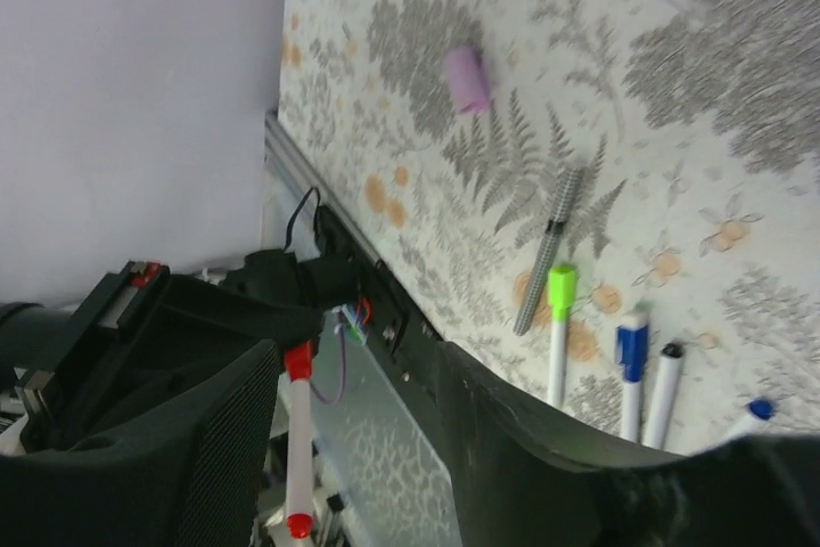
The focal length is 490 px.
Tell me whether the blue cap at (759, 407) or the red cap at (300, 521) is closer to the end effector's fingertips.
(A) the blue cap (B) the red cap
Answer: (B) the red cap
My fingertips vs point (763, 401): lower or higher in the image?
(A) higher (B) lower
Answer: (A) higher
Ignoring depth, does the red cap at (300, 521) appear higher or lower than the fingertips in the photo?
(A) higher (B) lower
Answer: (B) lower
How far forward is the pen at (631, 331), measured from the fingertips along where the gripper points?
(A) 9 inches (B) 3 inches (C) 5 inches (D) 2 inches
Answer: (B) 3 inches
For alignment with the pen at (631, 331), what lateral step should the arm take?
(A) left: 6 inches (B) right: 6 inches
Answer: (B) right: 6 inches
